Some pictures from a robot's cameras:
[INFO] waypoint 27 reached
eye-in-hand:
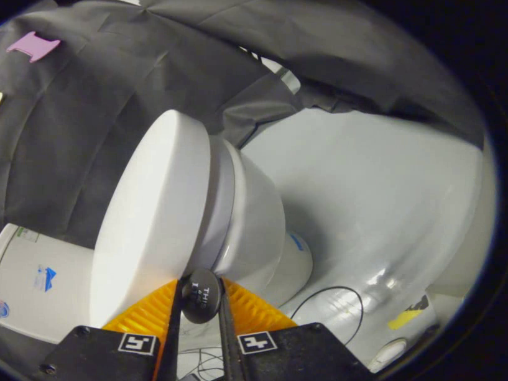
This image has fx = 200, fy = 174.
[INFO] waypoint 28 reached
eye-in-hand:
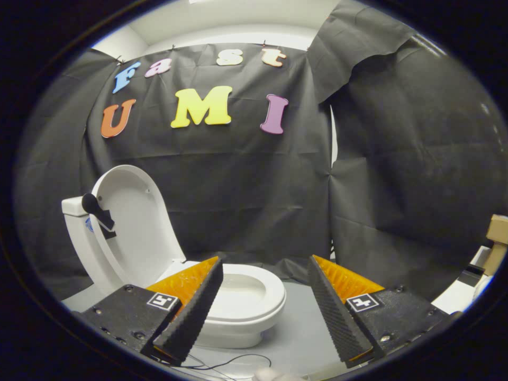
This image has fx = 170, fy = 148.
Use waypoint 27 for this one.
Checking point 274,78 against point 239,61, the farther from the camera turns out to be point 274,78.
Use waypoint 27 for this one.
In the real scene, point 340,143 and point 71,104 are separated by 1.058 m, point to point.
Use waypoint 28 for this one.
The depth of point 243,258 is 1.129 m.
